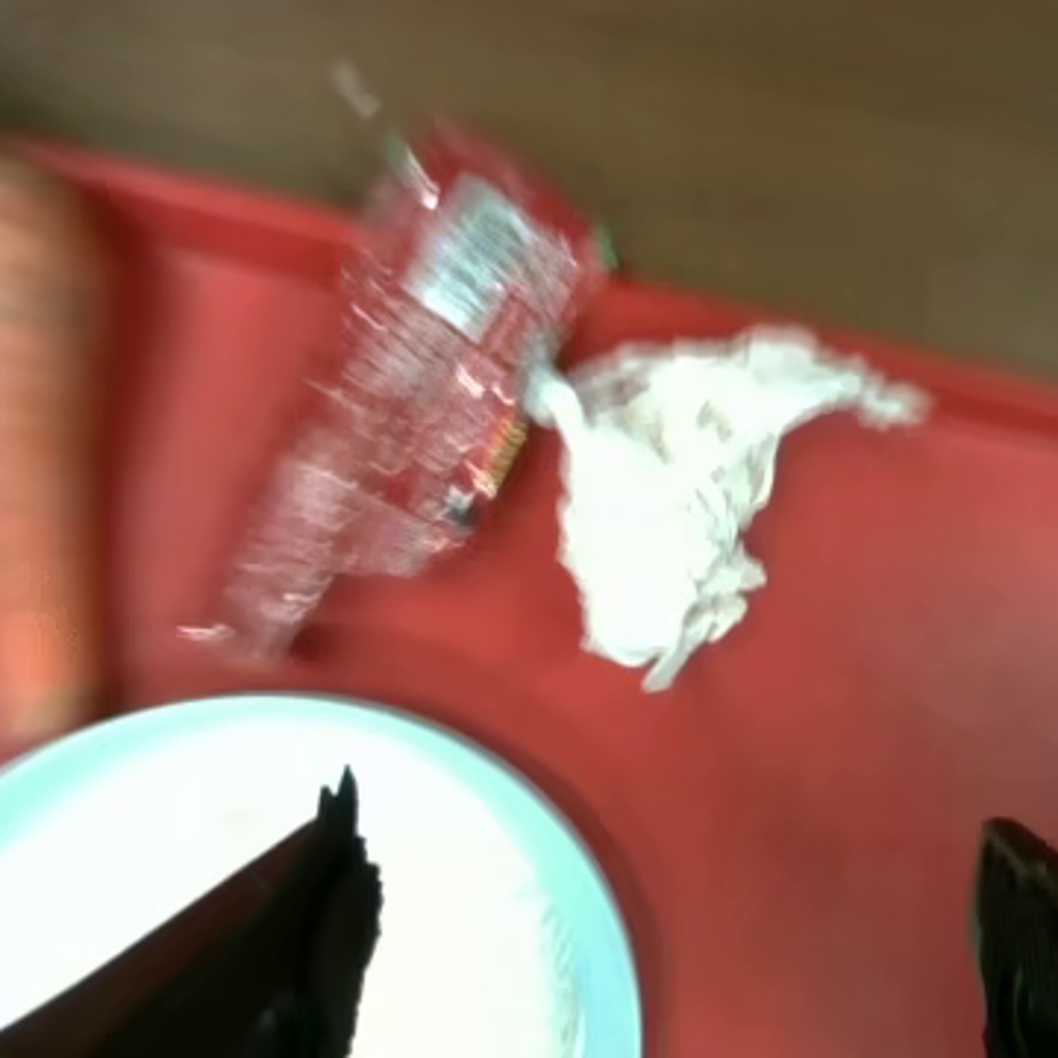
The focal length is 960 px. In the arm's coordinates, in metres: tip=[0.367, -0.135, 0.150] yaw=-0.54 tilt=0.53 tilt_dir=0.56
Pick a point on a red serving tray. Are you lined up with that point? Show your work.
Red serving tray: pixel (1012, 645)
Where the gripper would land: (510, 663)
Error right in the picture ≈ 0.155 m
Error up in the picture ≈ 0.002 m
Picture right, in the arm's axes = (cos(yaw), sin(yaw)) = (cos(-0.54), sin(-0.54)) = (0.858, -0.514)
Picture up, in the arm's axes = (-sin(yaw), cos(yaw)) = (0.514, 0.858)
Move = error right × picture right + error up × picture up = 0.155 × (0.858, -0.514) + 0.002 × (0.514, 0.858) = (0.134, -0.078) m
New position = tip + move = (0.367, -0.135) + (0.134, -0.078) = (0.501, -0.213) m
Length of the move = √(0.134² + (-0.078)²) = 0.155 m
Lined up (within 0.02 m)? 0.155 ≥ 0.02, so no
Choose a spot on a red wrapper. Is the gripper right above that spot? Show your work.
Red wrapper: pixel (477, 260)
Where the gripper would land: (510, 663)
Error right in the picture ≈ -0.011 m
Error up in the picture ≈ 0.100 m
Picture right, in the arm's axes = (cos(yaw), sin(yaw)) = (cos(-0.54), sin(-0.54)) = (0.858, -0.514)
Picture up, in the arm's axes = (-sin(yaw), cos(yaw)) = (0.514, 0.858)
Move = error right × picture right + error up × picture up = -0.011 × (0.858, -0.514) + 0.100 × (0.514, 0.858) = (0.042, 0.091) m
New position = tip + move = (0.367, -0.135) + (0.042, 0.091) = (0.409, -0.044) m
Length of the move = √(0.042² + 0.091²) = 0.100 m
Lined up (within 0.02 m)? 0.100 ≥ 0.02, so no
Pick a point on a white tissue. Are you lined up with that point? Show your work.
White tissue: pixel (674, 415)
Where the gripper would land: (510, 663)
Error right in the picture ≈ 0.037 m
Error up in the picture ≈ 0.064 m
Picture right, in the arm's axes = (cos(yaw), sin(yaw)) = (cos(-0.54), sin(-0.54)) = (0.858, -0.514)
Picture up, in the arm's axes = (-sin(yaw), cos(yaw)) = (0.514, 0.858)
Move = error right × picture right + error up × picture up = 0.037 × (0.858, -0.514) + 0.064 × (0.514, 0.858) = (0.065, 0.036) m
New position = tip + move = (0.367, -0.135) + (0.065, 0.036) = (0.432, -0.099) m
Length of the move = √(0.065² + 0.036²) = 0.074 m
Lined up (within 0.02 m)? 0.074 ≥ 0.02, so no
